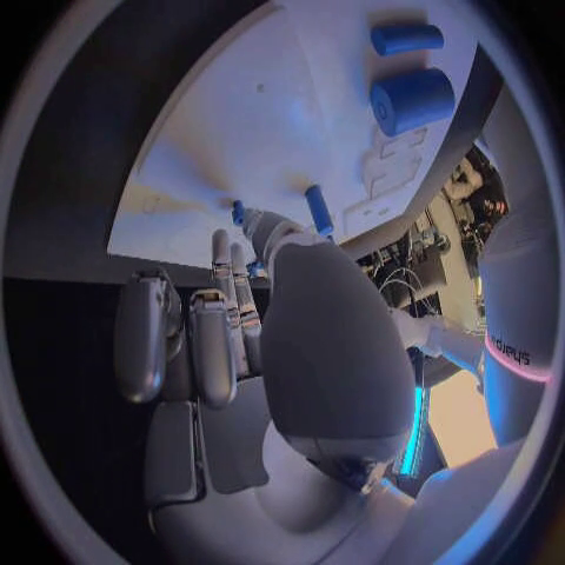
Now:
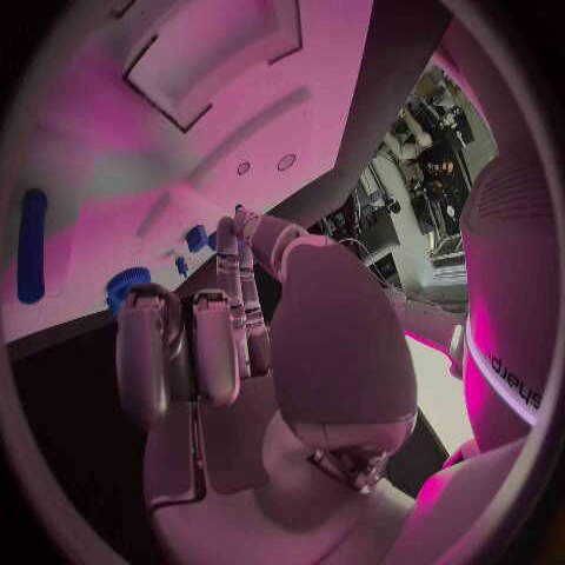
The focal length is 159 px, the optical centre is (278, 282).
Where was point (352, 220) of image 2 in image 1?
[406, 253]
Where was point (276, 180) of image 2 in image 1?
[373, 219]
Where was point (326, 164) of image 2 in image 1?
[399, 211]
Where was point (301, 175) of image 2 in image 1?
[385, 217]
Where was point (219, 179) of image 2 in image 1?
[355, 214]
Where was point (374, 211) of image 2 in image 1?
[425, 248]
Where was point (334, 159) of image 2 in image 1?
[404, 209]
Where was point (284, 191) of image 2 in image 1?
[373, 225]
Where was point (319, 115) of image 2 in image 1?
[404, 190]
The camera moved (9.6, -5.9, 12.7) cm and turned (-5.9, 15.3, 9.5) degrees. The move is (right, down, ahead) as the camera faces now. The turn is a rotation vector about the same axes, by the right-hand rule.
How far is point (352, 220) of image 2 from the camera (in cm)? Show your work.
Same point in image 1: (406, 253)
Lens distortion: too large to triangulate
Depth: about 62.9 cm
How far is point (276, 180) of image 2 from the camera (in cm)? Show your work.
Same point in image 1: (373, 219)
Lens distortion: too large to triangulate
Depth: about 17.6 cm
